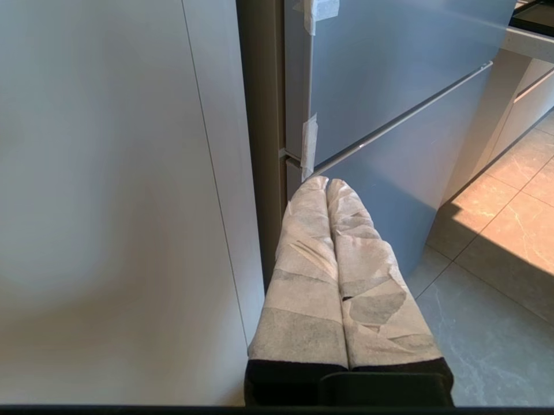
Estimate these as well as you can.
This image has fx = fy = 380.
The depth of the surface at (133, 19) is 34.8 cm.
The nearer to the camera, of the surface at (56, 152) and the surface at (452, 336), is the surface at (56, 152).
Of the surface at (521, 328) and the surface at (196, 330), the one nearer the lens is the surface at (196, 330).
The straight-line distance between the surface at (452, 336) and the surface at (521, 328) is 23.0 cm.
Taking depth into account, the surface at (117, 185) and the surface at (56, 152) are 7.4 cm apart.
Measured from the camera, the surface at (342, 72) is 47.0 cm away.
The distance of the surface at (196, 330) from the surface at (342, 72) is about 51.4 cm.
